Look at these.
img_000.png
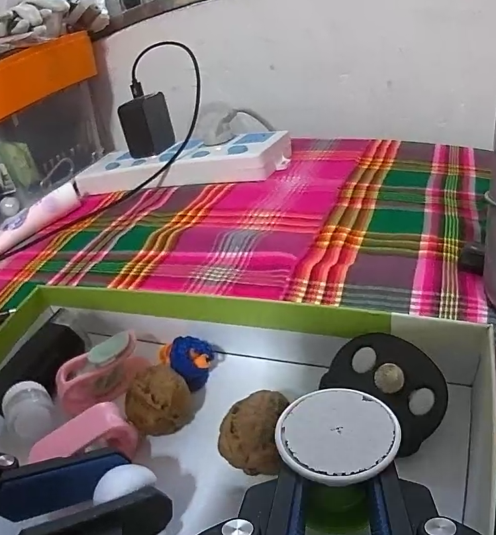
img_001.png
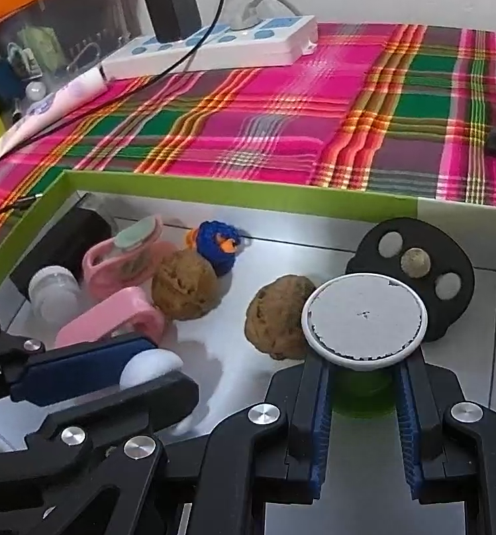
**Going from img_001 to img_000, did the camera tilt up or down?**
Up.

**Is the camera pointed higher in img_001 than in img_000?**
No.

